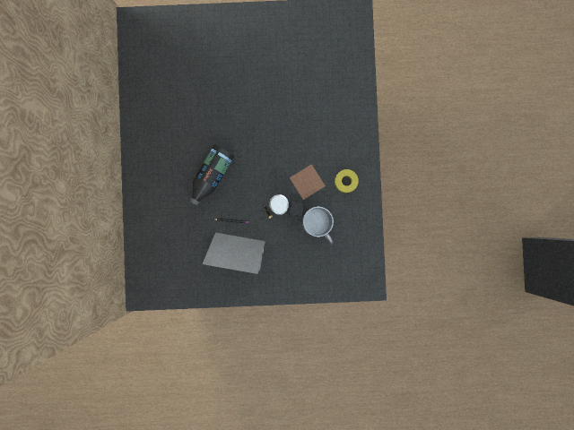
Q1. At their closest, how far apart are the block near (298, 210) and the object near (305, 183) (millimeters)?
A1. 12

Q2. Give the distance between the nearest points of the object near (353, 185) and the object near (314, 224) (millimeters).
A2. 79

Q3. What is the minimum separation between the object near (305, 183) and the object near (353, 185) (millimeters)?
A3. 31

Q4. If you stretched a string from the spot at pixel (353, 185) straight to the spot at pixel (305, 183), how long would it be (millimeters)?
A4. 150

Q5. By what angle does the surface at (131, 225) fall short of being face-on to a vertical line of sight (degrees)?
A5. 0

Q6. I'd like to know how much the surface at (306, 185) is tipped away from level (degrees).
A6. 0

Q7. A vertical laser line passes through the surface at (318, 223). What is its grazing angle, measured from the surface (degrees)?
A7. 90

